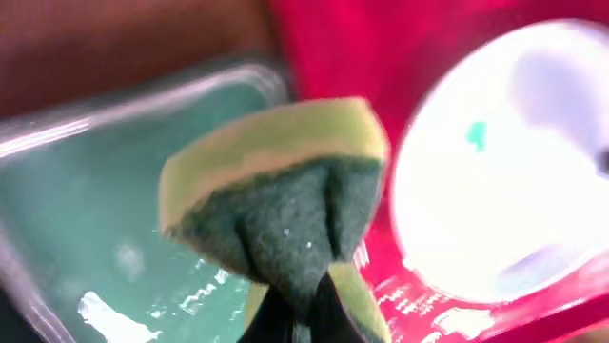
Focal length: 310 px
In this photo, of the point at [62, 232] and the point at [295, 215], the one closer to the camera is the point at [295, 215].
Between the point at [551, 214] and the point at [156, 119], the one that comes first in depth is the point at [156, 119].
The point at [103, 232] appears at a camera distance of 17.9 centimetres.
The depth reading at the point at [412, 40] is 18.9 centimetres.
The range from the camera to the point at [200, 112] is 17.3 centimetres.
